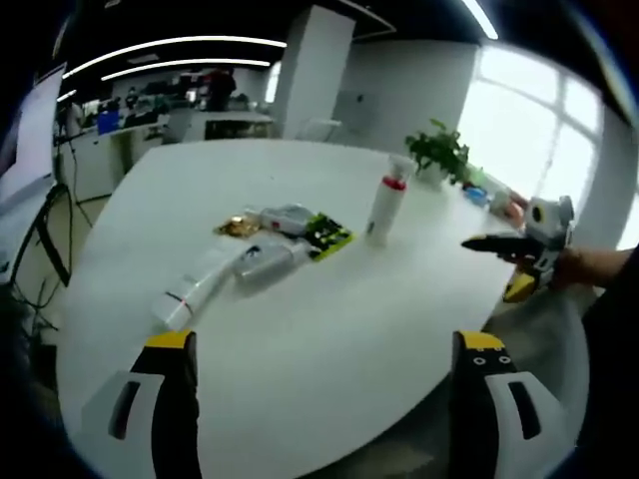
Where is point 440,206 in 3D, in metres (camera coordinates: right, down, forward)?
(0.454, -0.129, 0.739)

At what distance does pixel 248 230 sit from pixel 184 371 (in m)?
0.319

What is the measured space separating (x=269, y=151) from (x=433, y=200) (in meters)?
0.716

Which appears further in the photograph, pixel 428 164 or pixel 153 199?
pixel 428 164

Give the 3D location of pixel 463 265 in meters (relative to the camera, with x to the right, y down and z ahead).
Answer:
(0.329, 0.064, 0.424)

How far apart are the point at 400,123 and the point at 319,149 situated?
2.234m

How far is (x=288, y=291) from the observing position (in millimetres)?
277

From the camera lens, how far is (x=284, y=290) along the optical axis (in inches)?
10.90

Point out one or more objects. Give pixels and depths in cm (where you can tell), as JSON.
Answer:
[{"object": "red band", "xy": [393, 184]}, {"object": "potted plant", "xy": [439, 150], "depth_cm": 85.5}, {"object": "white tube", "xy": [185, 293], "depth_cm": 19.9}, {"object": "pale bottle", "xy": [265, 260], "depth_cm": 27.7}, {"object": "clear-grey container", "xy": [285, 218]}, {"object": "white table", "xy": [329, 329], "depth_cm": 24.3}]

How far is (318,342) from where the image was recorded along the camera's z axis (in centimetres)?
22.5

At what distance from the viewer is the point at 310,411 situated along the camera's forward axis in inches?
6.13

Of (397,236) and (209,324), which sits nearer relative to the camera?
(209,324)

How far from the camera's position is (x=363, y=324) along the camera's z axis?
0.257m

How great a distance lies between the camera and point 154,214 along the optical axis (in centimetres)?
34.2

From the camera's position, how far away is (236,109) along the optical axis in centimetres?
308.9

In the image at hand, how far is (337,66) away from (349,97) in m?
0.881

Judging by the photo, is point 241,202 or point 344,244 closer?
point 344,244

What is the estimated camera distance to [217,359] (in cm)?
17.6
